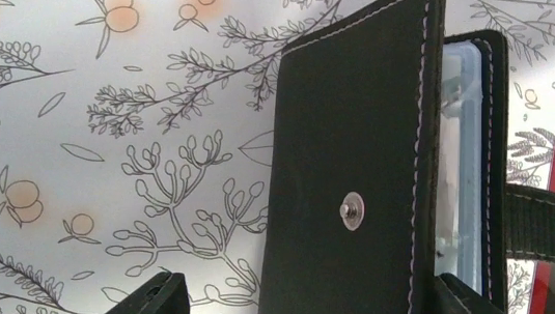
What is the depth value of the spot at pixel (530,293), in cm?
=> 17.6 centimeters.
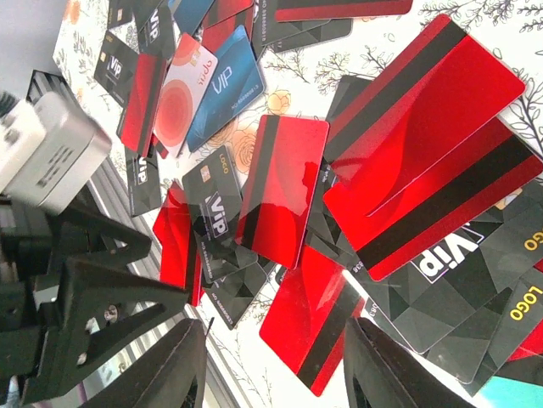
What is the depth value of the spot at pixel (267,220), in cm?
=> 22.8 centimeters.
